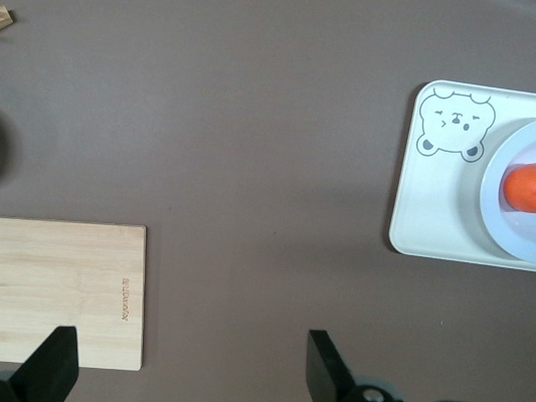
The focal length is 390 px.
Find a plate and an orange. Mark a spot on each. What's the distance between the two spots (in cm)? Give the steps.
Plate: at (510, 227), depth ≈ 59.9 cm
Orange: at (519, 187), depth ≈ 55.5 cm
Offset in the image plane ≈ 6.4 cm
Depth offset = 59.9 - 55.5 = 4.4 cm
Distance = √(offset in the image plane² + depth offset²) = √(6.4² + 4.4²) = 7.8 cm
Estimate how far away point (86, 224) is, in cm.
59.7
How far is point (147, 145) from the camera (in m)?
0.593
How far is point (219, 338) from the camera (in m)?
0.632
